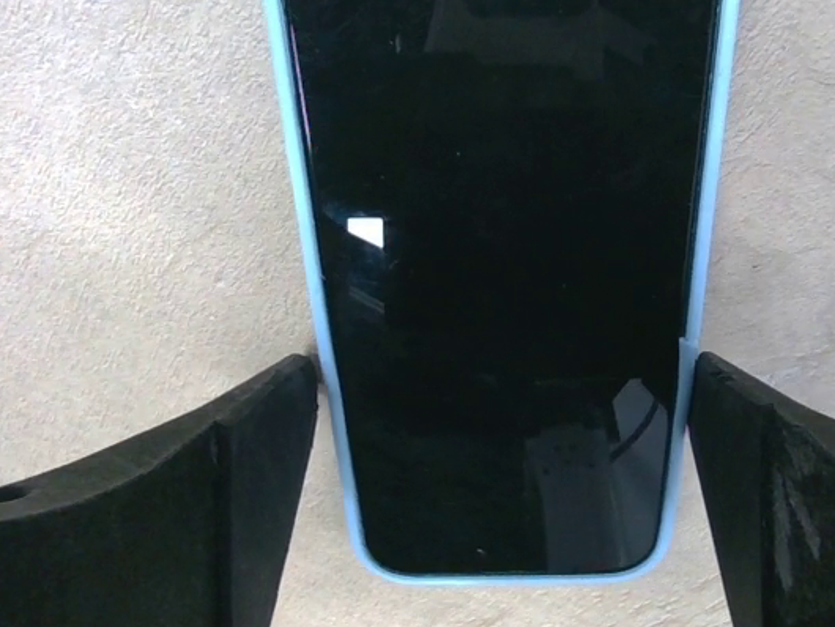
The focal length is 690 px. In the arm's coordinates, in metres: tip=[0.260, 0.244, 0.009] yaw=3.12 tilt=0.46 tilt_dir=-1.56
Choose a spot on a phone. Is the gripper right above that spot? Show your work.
Phone: pixel (506, 37)
Spot straight below the gripper: (500, 366)
Error right in the image ≈ 0.003 m
Error up in the image ≈ 0.068 m
Image right, in the arm's axes = (cos(yaw), sin(yaw)) = (cos(3.12), sin(3.12)) = (-1.000, 0.022)
Image up, in the arm's axes = (-sin(yaw), cos(yaw)) = (-0.022, -1.000)
Move = error right × image right + error up × image up = 0.003 × (-1.000, 0.022) + 0.068 × (-0.022, -1.000) = (-0.004, -0.068) m
Goal = tip + move = (0.260, 0.244) + (-0.004, -0.068) = (0.256, 0.176) m
Distance to move = √((-0.004)² + (-0.068)²) = 0.068 m
Lined up (within 0.02 m)? 0.068 ≥ 0.02, so no
